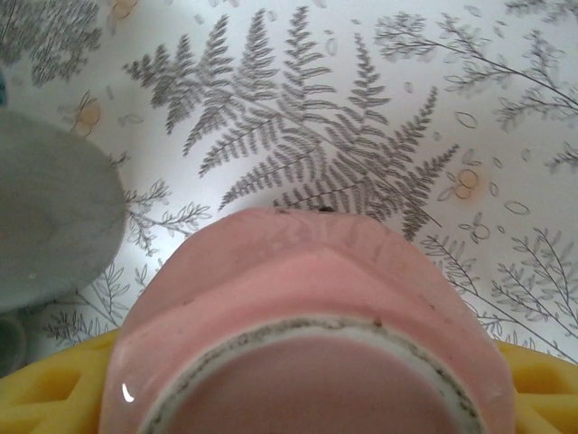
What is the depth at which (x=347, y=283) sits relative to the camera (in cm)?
5.7

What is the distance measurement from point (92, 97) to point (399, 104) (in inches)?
5.73

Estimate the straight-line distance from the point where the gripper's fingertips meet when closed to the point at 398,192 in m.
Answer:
0.09

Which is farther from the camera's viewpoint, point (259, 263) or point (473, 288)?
point (473, 288)

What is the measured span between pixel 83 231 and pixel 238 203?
0.06 meters

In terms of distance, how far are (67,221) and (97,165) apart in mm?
38

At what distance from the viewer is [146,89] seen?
16.7 cm

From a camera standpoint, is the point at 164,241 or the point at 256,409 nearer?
the point at 256,409

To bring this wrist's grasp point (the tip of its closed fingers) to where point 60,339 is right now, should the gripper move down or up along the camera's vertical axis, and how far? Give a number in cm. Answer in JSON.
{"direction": "down", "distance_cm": 2.2}

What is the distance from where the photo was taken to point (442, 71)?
160mm

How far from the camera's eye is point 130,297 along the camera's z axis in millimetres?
163

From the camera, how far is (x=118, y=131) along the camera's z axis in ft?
0.55

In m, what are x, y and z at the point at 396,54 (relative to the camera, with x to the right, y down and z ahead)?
(0.048, -0.074, 0.161)

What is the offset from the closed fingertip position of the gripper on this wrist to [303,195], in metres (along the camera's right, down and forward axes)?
(0.004, -0.045, 0.068)

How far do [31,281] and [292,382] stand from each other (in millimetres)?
116

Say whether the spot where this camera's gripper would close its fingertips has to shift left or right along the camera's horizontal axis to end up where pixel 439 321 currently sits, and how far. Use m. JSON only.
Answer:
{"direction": "right", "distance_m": 0.023}

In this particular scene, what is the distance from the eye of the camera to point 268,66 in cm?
16.4

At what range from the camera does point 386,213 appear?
159 mm

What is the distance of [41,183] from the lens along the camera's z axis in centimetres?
11.8

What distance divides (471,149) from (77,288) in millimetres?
191

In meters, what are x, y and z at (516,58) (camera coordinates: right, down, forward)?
(0.102, -0.072, 0.158)

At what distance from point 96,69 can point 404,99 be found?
5.80 inches

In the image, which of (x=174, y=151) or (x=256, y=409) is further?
(x=174, y=151)

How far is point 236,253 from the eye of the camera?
0.222 ft

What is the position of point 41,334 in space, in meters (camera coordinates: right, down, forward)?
(-0.119, 0.056, 0.165)
